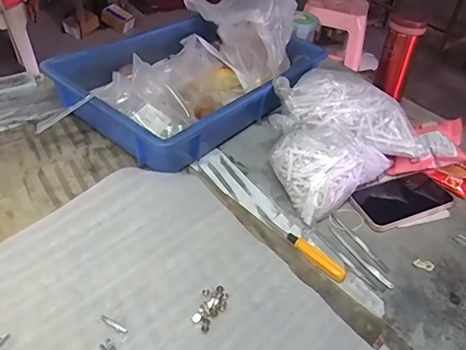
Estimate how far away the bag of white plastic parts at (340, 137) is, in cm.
62.1
